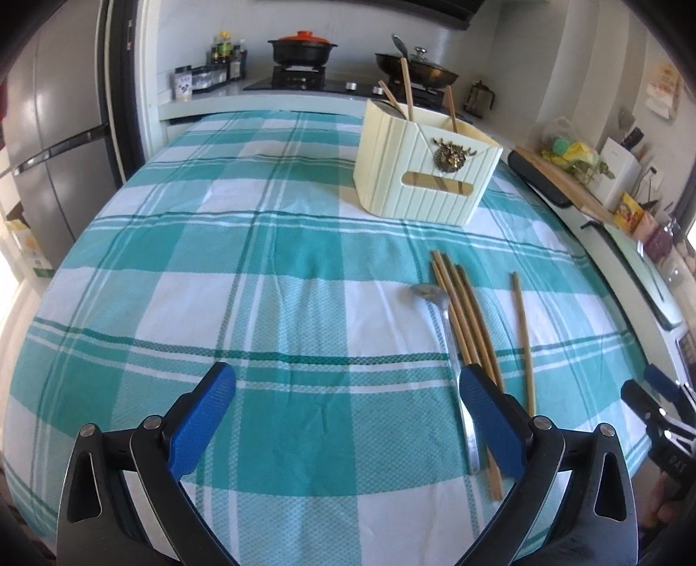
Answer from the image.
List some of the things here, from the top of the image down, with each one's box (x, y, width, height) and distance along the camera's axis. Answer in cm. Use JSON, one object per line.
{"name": "black pot", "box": [375, 54, 83, 35], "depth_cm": 66.2}
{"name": "black gas stove", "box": [244, 66, 200, 45], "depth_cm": 71.4}
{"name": "metal kettle", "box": [464, 80, 31, 39], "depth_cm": 91.2}
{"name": "white knife block", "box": [354, 100, 149, 127], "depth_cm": 27.7}
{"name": "wooden chopstick", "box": [431, 250, 73, 251], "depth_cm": 21.1}
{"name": "wooden chopstick", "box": [443, 254, 52, 128], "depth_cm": 22.9}
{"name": "wooden chopstick", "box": [456, 265, 49, 128], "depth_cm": 19.5}
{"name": "wooden chopstick", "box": [511, 272, 25, 144], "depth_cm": 23.5}
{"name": "metal spoon", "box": [411, 284, 69, 191], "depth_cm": 23.8}

